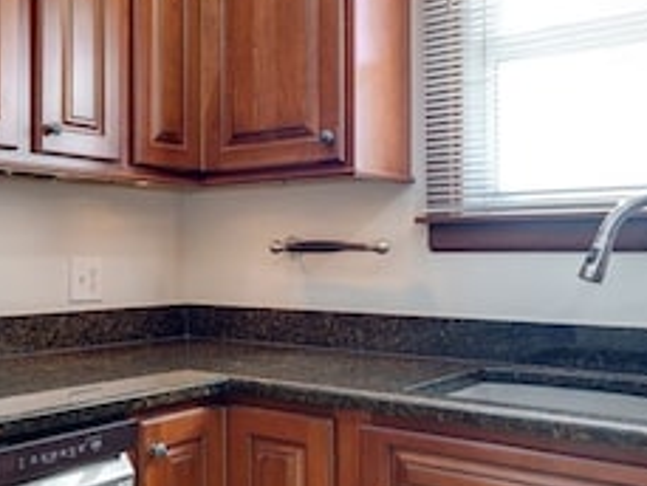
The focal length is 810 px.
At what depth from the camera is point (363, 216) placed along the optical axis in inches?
87.0

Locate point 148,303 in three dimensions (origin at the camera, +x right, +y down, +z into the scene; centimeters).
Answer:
(-52, 18, 235)

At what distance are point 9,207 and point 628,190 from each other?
1.40 metres

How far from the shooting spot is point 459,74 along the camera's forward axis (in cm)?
210

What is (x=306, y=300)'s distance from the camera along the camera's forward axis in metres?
2.27

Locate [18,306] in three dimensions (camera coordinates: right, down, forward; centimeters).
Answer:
(-77, 16, 193)

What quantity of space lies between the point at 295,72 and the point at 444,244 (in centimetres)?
55

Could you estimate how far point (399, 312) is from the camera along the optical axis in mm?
2142

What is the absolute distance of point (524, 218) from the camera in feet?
6.51

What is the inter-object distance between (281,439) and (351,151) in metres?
0.69

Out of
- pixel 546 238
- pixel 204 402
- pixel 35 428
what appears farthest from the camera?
pixel 546 238

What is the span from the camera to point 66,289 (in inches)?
81.3

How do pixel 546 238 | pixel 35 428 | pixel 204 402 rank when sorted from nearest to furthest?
1. pixel 35 428
2. pixel 204 402
3. pixel 546 238

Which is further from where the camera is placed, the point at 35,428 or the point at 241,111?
the point at 241,111

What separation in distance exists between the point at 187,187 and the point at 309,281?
0.43 m

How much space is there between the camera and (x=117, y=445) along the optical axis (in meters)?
1.43

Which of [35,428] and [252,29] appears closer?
[35,428]

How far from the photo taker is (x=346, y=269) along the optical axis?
87.5 inches

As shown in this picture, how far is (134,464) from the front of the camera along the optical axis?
1.48m

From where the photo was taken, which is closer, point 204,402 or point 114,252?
point 204,402

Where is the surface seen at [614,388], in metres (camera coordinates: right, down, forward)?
(0.57, 0.30, 1.85)

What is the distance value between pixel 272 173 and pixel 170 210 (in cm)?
54

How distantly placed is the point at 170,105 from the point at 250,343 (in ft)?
2.37
